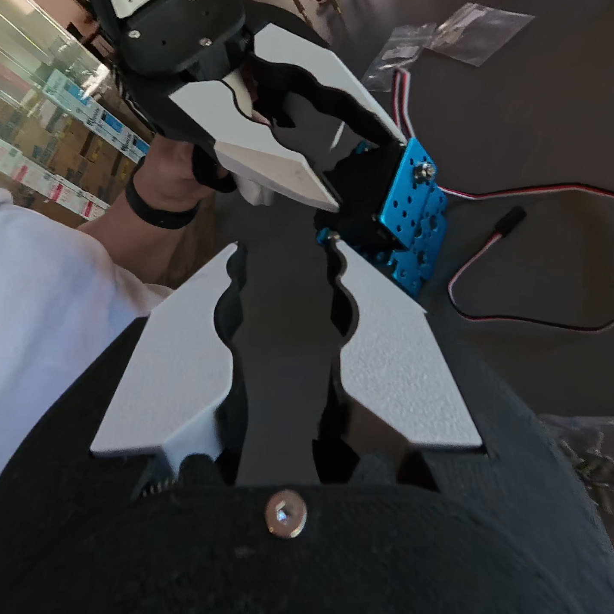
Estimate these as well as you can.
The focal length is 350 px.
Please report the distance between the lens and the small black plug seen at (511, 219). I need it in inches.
The depth is 6.5in.
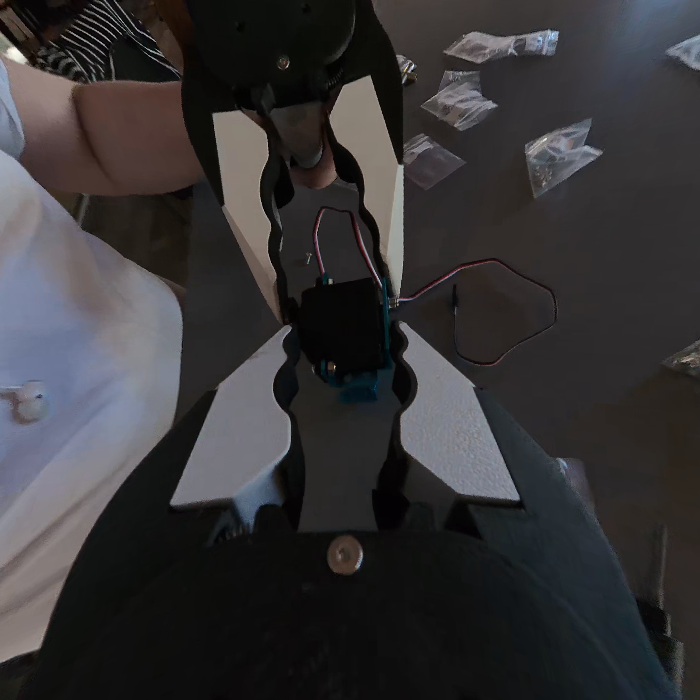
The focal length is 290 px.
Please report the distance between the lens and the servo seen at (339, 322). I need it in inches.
The depth is 5.6in.
